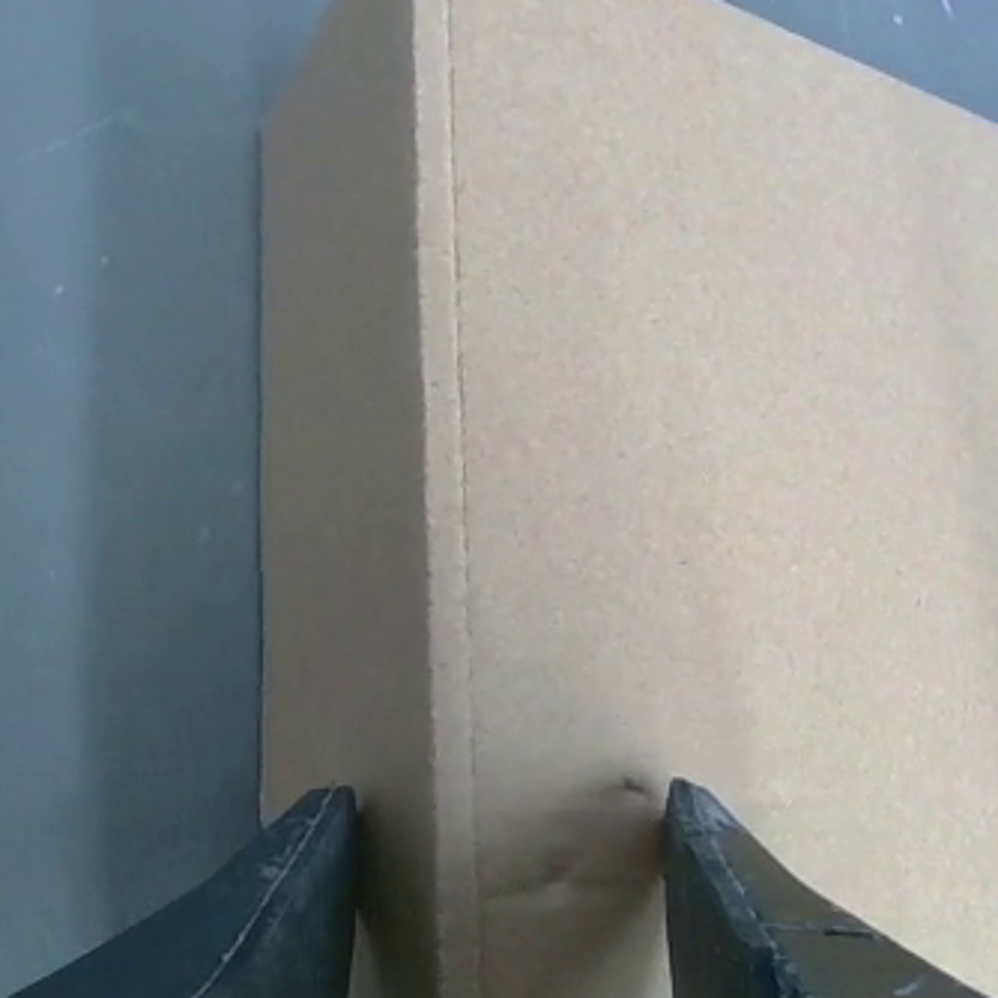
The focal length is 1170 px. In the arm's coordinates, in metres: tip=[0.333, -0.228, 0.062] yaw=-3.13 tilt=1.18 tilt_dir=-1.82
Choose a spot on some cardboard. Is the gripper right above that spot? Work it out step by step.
Cardboard: pixel (760, 428)
Going straight down, the gripper lands at: (506, 818)
Offset right in the image ≈ 0.036 m
Offset up in the image ≈ 0.058 m
Image right, in the arm's axes = (cos(yaw), sin(yaw)) = (cos(-3.13), sin(-3.13)) = (-1.000, -0.012)
Image up, in the arm's axes = (-sin(yaw), cos(yaw)) = (0.012, -1.000)
Move = offset right * image right + offset up * image up = 0.036 * (-1.000, -0.012) + 0.058 * (0.012, -1.000) = (-0.035, -0.058) m
New position = tip + move = (0.333, -0.228) + (-0.035, -0.058) = (0.298, -0.286) m
Distance to move = sqrt((-0.035)^2 + (-0.058)^2) = 0.068 m
Lined up (within 0.02 m)? 0.068 >= 0.02, so no
